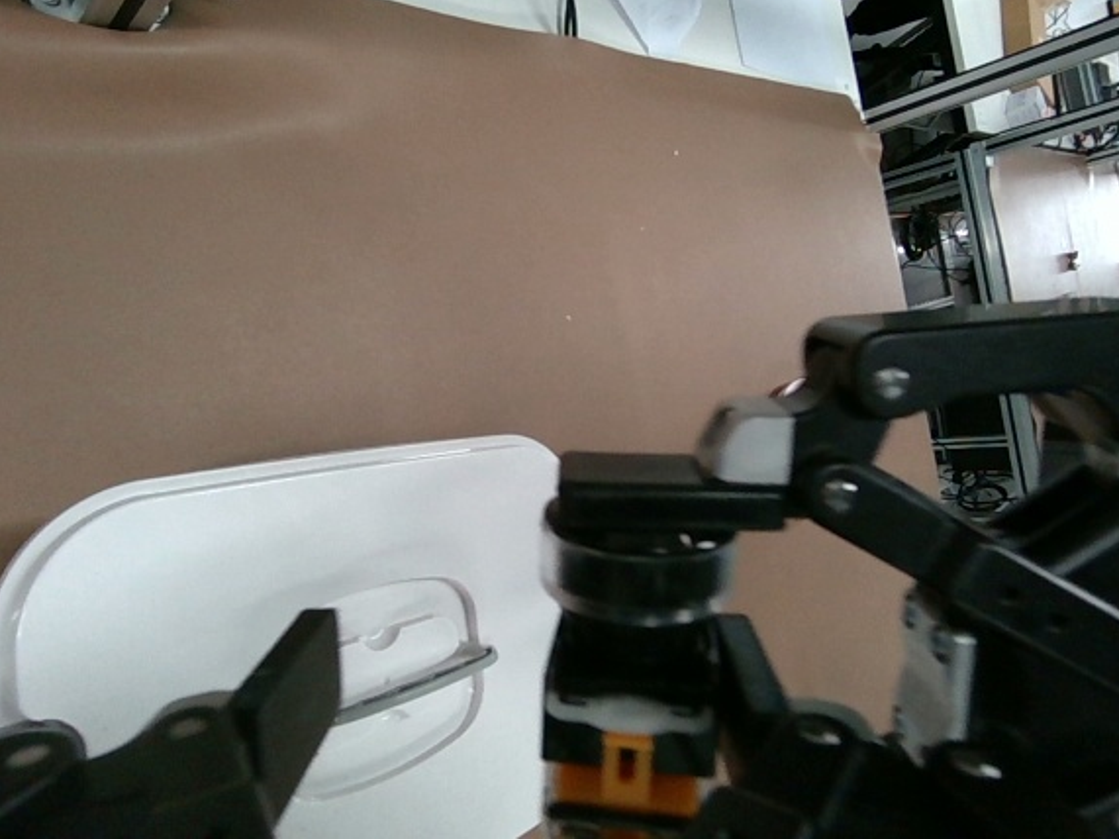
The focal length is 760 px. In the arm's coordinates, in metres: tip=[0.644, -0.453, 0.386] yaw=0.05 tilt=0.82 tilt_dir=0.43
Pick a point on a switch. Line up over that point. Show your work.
Switch: pixel (637, 673)
Where the gripper would land: (520, 664)
Offset right in the image ~ 0.006 m
Offset up in the image ~ 0.001 m
Image right, in the arm's axes = (cos(yaw), sin(yaw)) = (cos(0.05), sin(0.05)) = (0.999, 0.050)
Image up, in the arm's axes = (-sin(yaw), cos(yaw)) = (-0.050, 0.999)
Move = offset right * image right + offset up * image up = 0.006 * (0.999, 0.050) + 0.001 * (-0.050, 0.999) = (0.006, 0.001) m
Target = tip + move = (0.644, -0.453) + (0.006, 0.001) = (0.650, -0.452) m
Distance to move = sqrt(0.006**2 + 0.001**2) = 0.006 m
Lined up before moving (within 0.02 m)? 0.006 < 0.02, so yes
